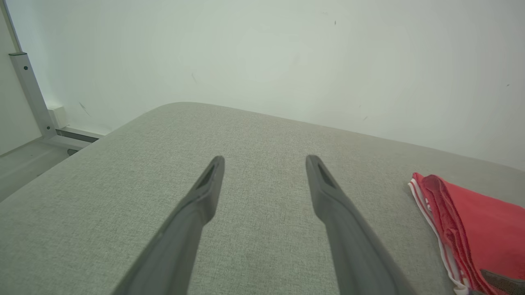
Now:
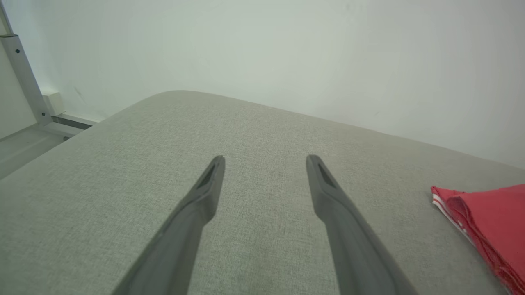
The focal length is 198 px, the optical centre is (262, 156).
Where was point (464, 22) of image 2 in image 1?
[439, 34]
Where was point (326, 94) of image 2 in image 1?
[318, 102]
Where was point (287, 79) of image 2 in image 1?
[282, 90]
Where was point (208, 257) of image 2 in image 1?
[221, 240]
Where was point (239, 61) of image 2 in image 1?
[236, 74]
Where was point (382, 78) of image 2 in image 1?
[369, 86]
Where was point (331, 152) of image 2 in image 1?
[324, 153]
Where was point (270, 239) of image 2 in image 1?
[273, 225]
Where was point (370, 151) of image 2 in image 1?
[359, 151]
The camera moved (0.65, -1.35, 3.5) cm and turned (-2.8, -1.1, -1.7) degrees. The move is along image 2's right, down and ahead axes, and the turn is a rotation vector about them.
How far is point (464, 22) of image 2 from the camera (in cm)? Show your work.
Same point in image 1: (439, 34)
Lens distortion: too large to triangulate
Depth ≈ 44.4 cm
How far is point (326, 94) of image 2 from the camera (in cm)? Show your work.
Same point in image 1: (318, 102)
Lens distortion: small
Without the rotation = (318, 102) rotated by (2.8, 1.1, 1.7) degrees = (325, 93)
Shift in x = 325 − 326 = -1 px, too small to triangulate
Depth ≈ 58.7 cm
